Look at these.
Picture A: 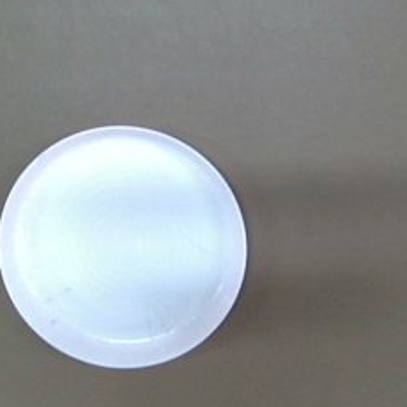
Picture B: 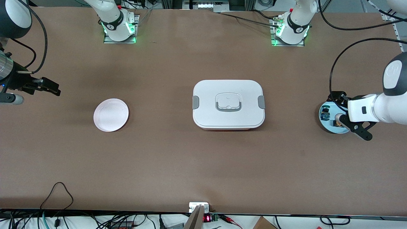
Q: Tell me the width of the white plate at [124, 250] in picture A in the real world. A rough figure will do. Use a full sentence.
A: In reality, the white plate at [124, 250] in picture A is 19 centimetres wide.
